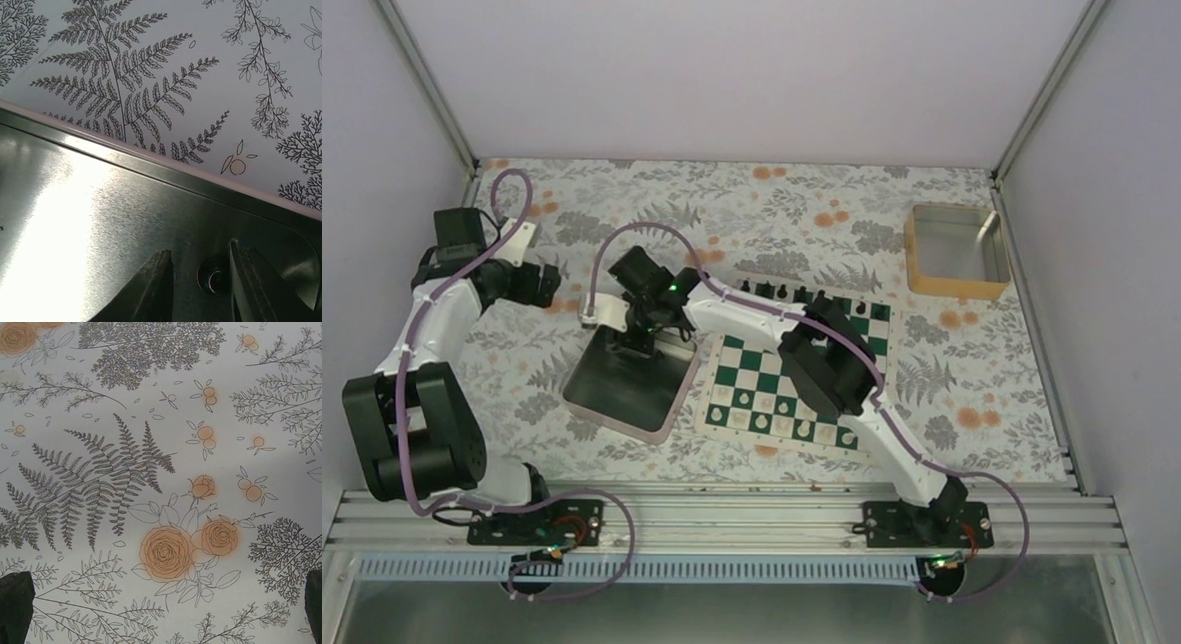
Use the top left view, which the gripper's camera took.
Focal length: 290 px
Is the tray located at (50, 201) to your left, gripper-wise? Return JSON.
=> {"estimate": true}
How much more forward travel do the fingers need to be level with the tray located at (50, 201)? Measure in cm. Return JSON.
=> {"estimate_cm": 3.2}
